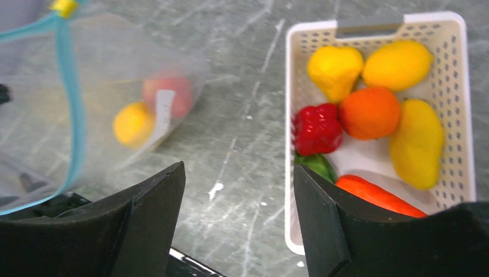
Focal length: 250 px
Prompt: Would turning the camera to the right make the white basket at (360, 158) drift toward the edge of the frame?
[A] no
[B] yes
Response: A

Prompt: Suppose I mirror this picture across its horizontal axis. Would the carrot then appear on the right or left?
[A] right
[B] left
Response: A

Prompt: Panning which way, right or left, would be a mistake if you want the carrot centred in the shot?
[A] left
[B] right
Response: A

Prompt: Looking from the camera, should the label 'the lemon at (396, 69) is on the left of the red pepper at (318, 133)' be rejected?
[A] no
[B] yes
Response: B

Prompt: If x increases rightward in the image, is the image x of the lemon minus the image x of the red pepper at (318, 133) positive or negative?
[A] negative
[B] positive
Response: B

